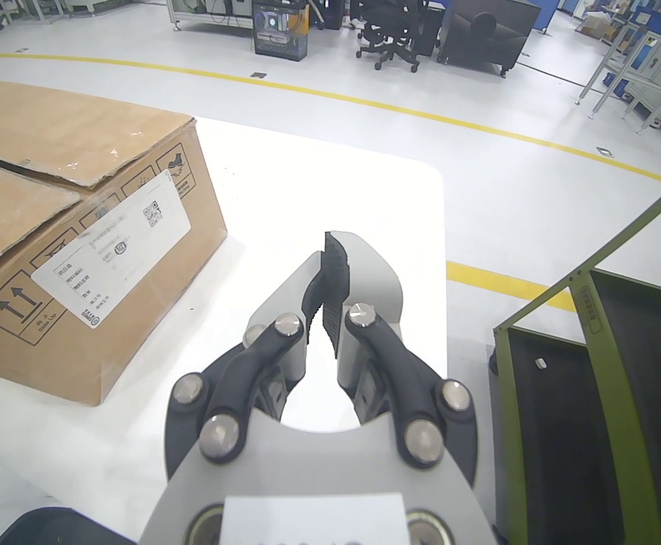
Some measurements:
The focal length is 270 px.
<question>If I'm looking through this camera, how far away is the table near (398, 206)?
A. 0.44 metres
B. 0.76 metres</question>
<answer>A</answer>
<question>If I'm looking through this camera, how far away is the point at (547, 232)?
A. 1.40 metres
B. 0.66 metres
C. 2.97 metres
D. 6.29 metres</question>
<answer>A</answer>
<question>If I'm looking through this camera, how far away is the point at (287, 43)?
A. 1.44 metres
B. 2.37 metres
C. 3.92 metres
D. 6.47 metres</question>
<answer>B</answer>
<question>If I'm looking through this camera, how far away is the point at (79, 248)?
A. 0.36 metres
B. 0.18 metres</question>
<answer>B</answer>
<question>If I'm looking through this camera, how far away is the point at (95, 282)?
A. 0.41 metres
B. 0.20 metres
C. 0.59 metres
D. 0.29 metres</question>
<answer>B</answer>
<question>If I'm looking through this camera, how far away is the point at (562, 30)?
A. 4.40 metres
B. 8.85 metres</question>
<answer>A</answer>
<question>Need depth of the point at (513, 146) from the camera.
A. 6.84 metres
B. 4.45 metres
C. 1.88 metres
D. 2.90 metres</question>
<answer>C</answer>
